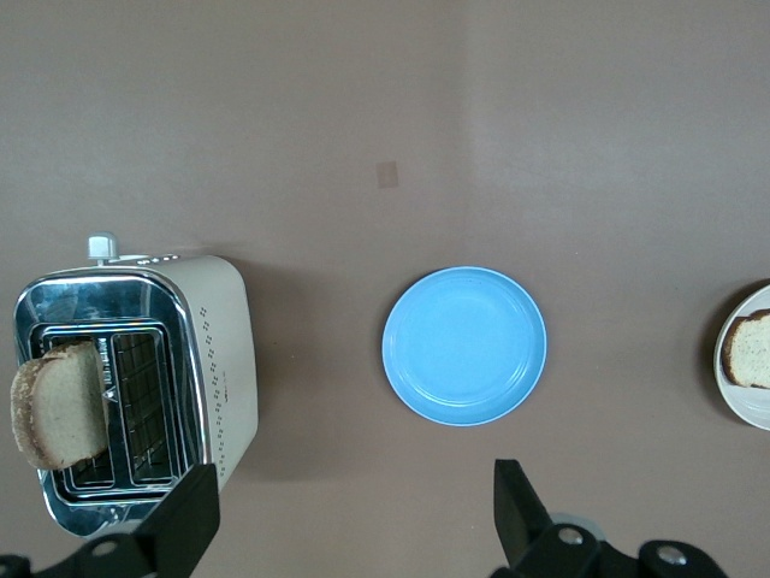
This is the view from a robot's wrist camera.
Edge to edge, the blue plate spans 19.7cm.
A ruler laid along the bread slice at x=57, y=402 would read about 9.8cm.
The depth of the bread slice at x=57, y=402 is 37.3cm.
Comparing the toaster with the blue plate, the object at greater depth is the blue plate.
